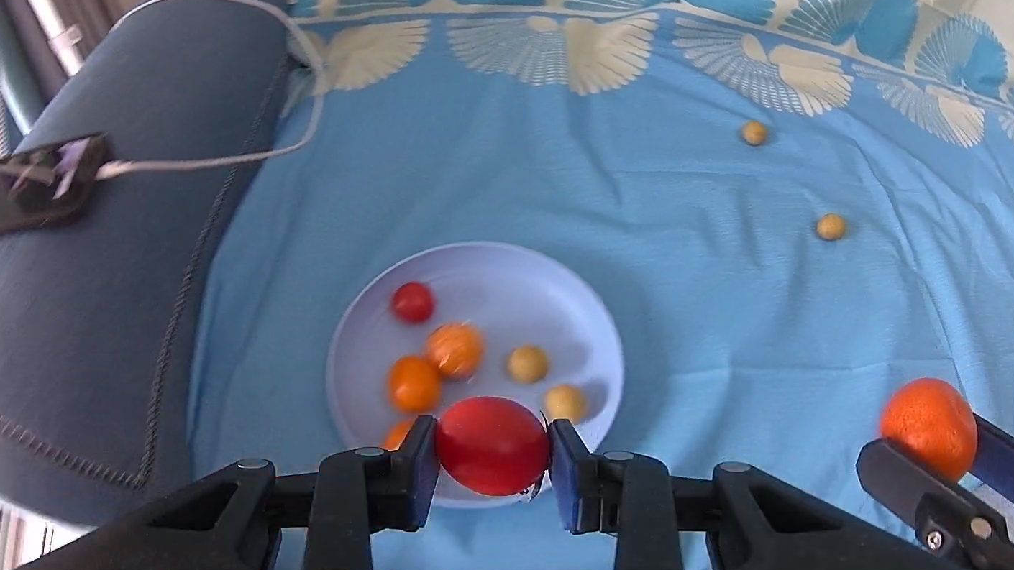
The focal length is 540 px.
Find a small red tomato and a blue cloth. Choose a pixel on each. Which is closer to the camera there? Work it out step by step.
Small red tomato: pixel (493, 448), depth ≈ 13.2 cm
Blue cloth: pixel (769, 343), depth ≈ 37.8 cm
Depths: 13.2 < 37.8
Answer: small red tomato
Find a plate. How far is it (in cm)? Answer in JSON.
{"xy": [513, 292], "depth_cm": 40.0}
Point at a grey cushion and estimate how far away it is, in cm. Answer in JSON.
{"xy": [65, 331], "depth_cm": 24.7}
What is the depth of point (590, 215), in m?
0.454
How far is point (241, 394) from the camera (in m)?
0.361
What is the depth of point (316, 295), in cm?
40.8
